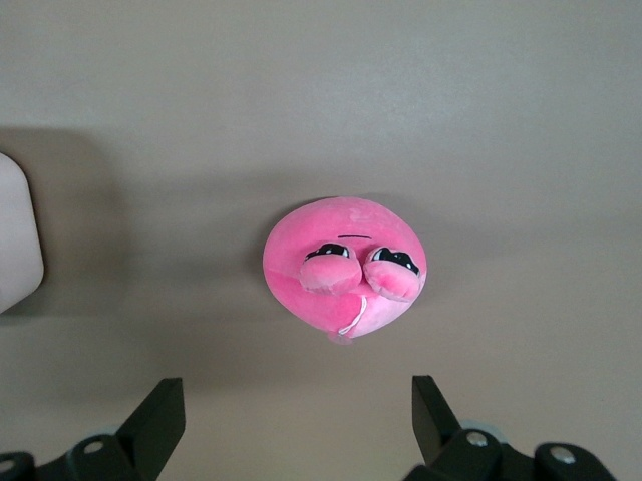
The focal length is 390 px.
**A puck slides from the box at (14, 235) horizontally toward the right border of the image. Will it go over the image's central vertical line?**
yes

**To get the box at (14, 235) out of the picture by the longest sideways route, do I slide it right or left?**
right

